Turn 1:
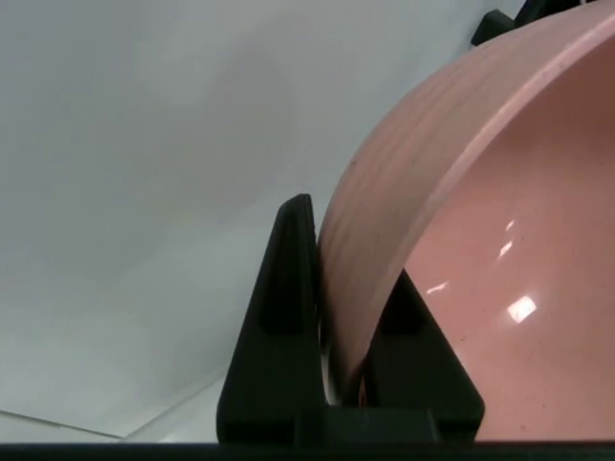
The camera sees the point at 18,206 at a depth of 0.13 m.
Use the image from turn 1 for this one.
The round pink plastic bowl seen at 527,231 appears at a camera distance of 0.15 m.
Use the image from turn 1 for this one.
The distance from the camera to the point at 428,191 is 0.07 m.
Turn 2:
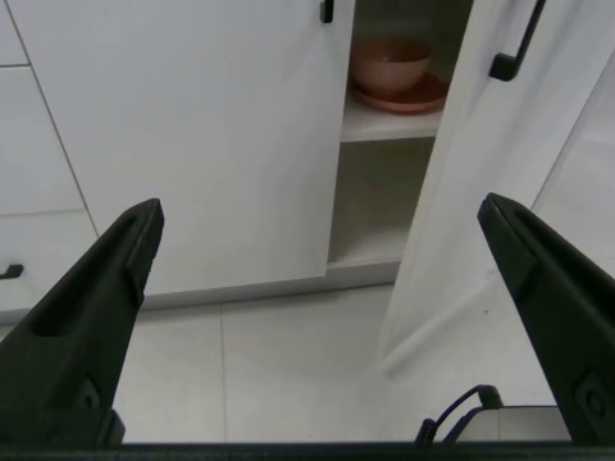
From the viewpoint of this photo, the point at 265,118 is 0.58 m away.
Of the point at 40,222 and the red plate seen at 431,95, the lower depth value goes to the point at 40,222.
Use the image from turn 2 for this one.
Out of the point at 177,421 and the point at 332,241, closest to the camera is the point at 177,421.
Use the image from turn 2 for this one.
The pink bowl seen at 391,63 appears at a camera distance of 0.67 m.
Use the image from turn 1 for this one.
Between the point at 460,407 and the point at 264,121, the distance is 0.14 m.
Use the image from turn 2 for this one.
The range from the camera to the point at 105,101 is 0.53 m.
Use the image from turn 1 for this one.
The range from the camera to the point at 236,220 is 0.22 m.
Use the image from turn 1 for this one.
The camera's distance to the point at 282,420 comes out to 0.06 m.
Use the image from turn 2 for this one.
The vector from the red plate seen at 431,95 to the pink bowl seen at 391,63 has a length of 0.10 m.
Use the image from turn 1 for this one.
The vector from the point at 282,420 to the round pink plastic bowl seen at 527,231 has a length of 0.13 m.
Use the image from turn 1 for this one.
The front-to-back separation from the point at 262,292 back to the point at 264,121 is 0.09 m.
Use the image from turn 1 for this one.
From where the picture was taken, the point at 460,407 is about 0.07 m away.
